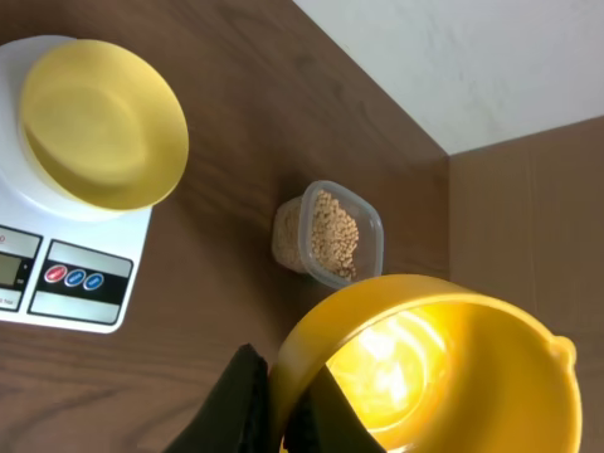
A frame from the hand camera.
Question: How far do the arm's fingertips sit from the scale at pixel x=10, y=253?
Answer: 10.4 in.

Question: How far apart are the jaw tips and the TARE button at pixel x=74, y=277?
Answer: 10.5 in.

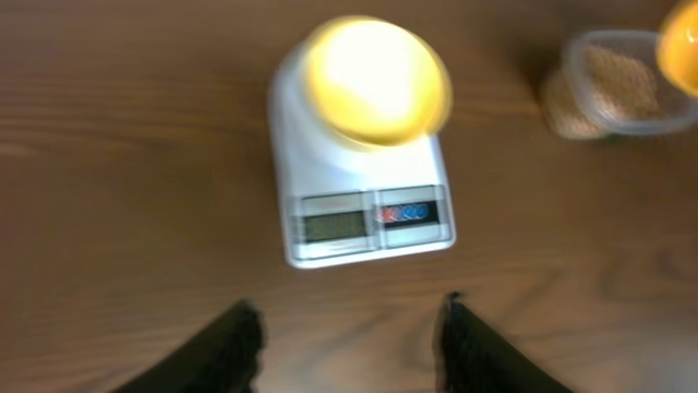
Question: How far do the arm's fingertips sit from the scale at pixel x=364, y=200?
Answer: 9.2 in.

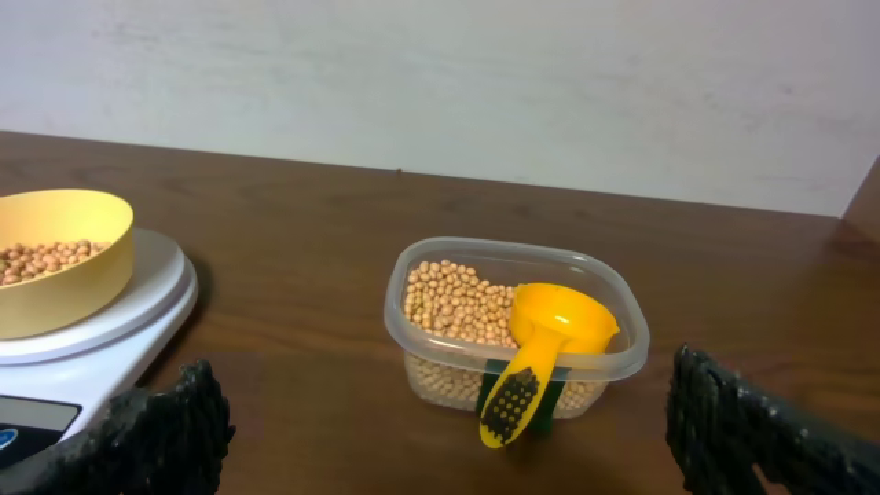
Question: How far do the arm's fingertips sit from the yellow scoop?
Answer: 8.0 in.

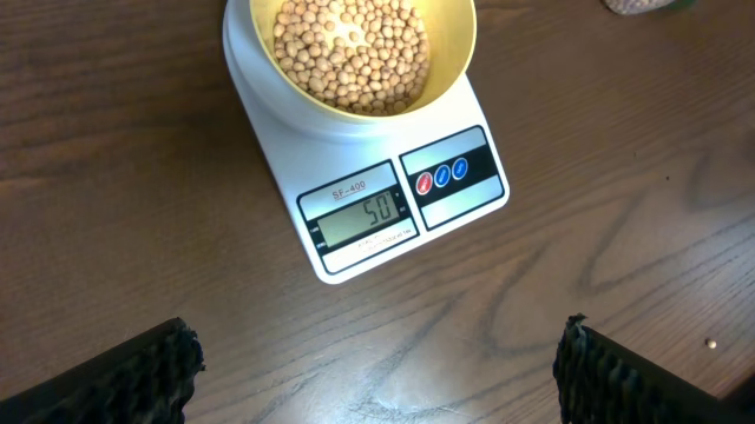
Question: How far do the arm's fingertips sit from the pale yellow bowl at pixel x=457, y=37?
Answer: 7.5 in.

